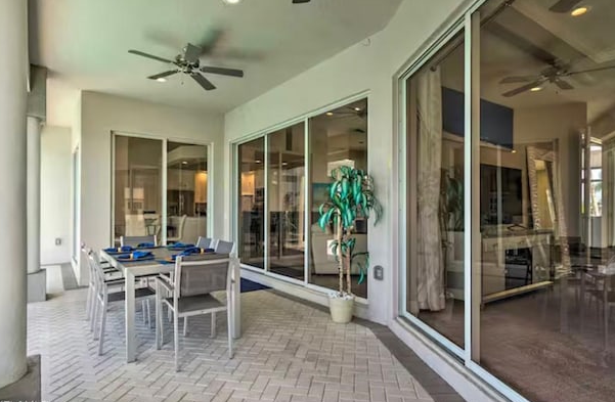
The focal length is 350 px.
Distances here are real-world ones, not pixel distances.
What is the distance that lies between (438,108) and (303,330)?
259cm

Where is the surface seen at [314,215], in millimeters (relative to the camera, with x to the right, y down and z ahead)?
(105, 211, 5127)

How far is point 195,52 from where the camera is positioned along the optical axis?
375 centimetres

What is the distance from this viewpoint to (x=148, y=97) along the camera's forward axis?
20.0 ft

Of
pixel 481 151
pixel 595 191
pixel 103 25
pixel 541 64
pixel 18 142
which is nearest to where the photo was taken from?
pixel 18 142

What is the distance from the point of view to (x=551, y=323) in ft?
11.9

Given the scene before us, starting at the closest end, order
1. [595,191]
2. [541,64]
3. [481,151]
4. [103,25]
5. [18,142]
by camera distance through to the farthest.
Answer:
[18,142] < [481,151] < [103,25] < [541,64] < [595,191]

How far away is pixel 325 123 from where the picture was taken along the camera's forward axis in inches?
198

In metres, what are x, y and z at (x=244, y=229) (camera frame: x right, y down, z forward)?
(-1.25, 0.56, 6.84)

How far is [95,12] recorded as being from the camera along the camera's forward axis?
3.39 metres

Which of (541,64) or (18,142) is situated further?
(541,64)

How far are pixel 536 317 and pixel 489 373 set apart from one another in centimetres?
211

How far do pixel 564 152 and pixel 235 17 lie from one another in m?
5.67

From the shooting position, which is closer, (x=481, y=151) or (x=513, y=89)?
(x=481, y=151)

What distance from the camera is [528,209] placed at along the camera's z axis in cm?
555

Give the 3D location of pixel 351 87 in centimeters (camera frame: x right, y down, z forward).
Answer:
(53, -137, 421)

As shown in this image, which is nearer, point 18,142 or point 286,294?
point 18,142

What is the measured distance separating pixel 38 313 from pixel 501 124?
6492 mm

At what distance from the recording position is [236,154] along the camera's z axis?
7.04 m

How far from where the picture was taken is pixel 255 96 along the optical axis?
606 centimetres

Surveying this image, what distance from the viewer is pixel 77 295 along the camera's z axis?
5.02m

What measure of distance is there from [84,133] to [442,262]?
18.9ft

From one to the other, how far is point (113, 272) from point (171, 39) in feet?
9.26
